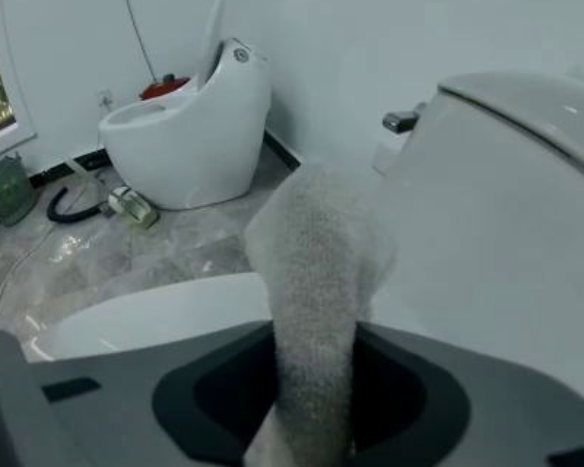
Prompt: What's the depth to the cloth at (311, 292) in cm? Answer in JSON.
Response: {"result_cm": 9}

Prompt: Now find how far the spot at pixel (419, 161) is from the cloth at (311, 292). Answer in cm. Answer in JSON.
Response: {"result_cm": 16}

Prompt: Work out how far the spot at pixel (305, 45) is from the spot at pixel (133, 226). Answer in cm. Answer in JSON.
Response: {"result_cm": 99}

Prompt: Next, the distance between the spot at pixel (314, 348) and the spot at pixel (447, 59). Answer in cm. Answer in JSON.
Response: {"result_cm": 54}

